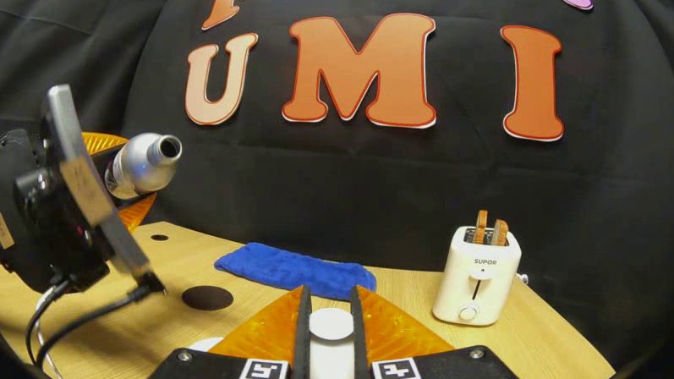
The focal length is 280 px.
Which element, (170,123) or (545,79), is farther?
(170,123)

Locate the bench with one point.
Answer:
(545, 358)

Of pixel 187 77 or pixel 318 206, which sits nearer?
pixel 318 206

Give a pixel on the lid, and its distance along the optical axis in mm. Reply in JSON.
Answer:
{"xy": [331, 324], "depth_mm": 115}

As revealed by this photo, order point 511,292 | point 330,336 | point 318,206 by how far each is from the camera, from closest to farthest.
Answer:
point 330,336
point 511,292
point 318,206

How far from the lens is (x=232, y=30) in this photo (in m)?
0.64

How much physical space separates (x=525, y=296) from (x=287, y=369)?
21.40 inches

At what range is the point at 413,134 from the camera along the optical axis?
0.51 m

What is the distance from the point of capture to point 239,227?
70.0 cm

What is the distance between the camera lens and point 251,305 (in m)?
0.41

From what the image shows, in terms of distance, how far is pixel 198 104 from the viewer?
2.266ft

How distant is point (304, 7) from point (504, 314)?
90.6 centimetres

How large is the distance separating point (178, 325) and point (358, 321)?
35.5 cm

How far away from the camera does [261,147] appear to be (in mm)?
641

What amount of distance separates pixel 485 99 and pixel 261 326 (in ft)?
1.77

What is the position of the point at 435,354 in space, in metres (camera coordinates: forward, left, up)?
(0.074, -0.035, -0.067)

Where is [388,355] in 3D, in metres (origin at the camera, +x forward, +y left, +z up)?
(0.086, -0.021, -0.074)

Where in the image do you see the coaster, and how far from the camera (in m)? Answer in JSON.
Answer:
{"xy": [207, 298], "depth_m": 0.408}

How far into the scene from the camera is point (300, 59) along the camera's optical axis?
0.57 meters

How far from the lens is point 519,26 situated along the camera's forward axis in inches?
14.54
